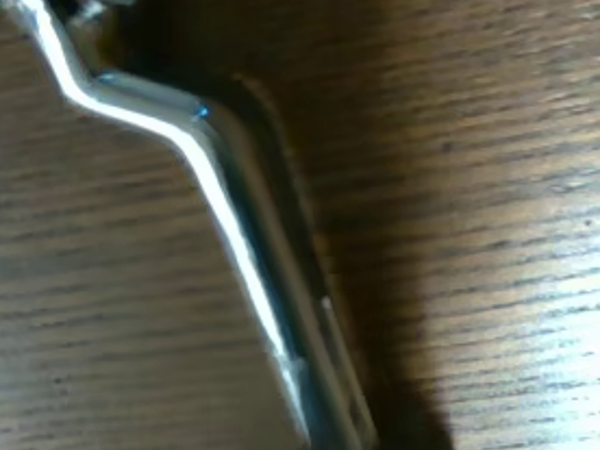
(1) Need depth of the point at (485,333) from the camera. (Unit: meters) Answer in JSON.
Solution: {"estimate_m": 0.087}
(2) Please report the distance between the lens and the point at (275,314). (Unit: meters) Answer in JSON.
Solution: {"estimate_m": 0.082}
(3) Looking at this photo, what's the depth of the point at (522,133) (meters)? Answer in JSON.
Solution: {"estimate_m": 0.078}
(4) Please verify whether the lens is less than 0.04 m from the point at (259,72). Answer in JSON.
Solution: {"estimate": false}
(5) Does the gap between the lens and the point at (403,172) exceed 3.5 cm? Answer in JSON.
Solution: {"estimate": true}
